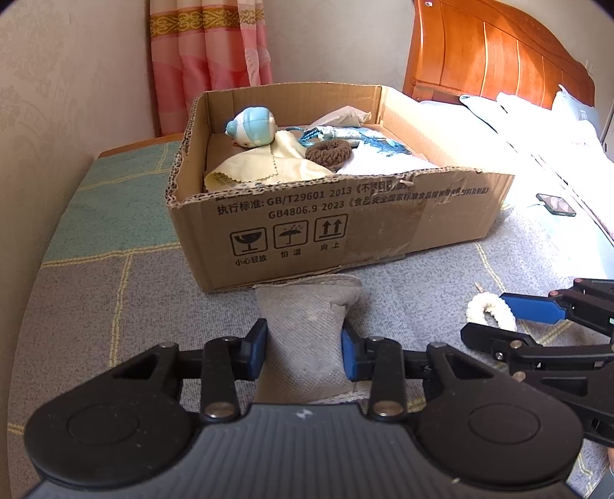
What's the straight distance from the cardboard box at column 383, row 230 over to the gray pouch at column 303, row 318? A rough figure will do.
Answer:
0.08 m.
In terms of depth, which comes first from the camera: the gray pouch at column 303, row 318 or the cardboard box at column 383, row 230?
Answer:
The gray pouch.
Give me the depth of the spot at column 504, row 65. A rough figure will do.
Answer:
0.86 m.
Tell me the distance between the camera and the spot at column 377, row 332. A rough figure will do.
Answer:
0.18 m.
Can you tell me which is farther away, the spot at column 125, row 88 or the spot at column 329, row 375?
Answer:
The spot at column 125, row 88.
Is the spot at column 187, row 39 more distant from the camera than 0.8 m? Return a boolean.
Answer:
False
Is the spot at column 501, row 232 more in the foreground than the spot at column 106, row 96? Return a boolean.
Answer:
True
